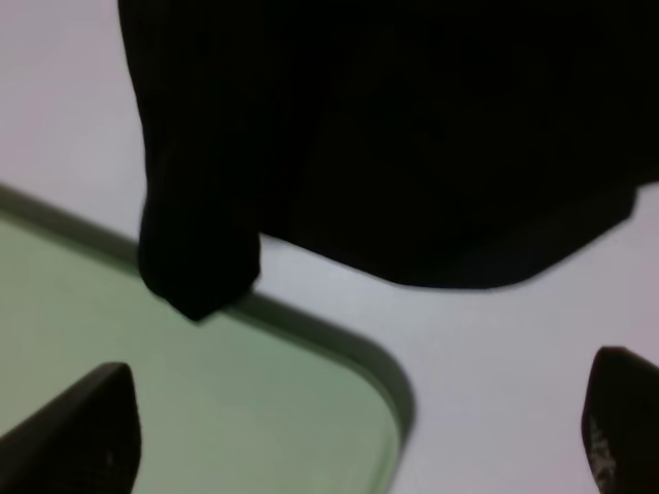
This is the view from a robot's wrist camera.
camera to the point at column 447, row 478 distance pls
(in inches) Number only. 11.2
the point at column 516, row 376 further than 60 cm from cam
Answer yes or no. No.
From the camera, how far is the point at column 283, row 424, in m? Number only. 0.299
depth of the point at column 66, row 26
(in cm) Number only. 26.6
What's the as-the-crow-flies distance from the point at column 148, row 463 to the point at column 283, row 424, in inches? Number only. 3.4
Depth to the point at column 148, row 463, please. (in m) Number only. 0.335
